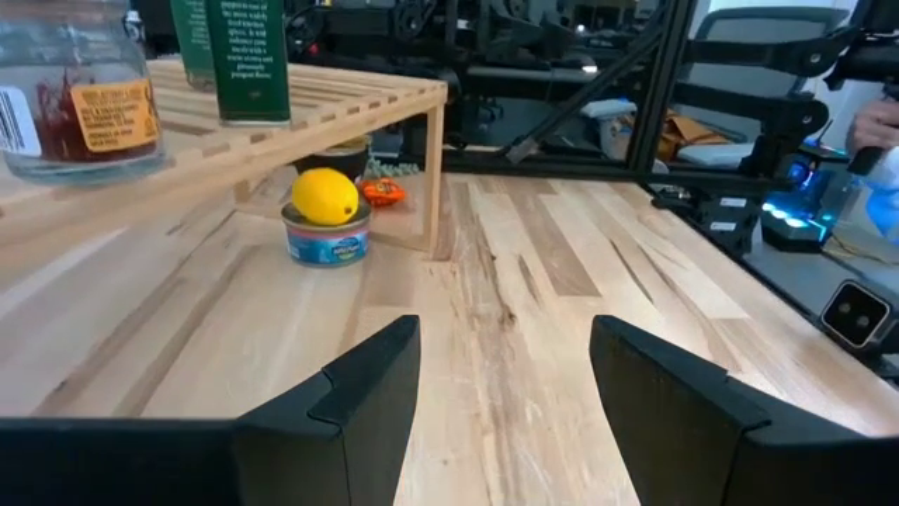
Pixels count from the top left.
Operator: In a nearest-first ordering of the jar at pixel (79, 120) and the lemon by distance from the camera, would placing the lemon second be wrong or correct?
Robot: correct
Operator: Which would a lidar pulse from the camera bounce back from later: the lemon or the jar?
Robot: the lemon
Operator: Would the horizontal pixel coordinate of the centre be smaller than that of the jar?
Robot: no
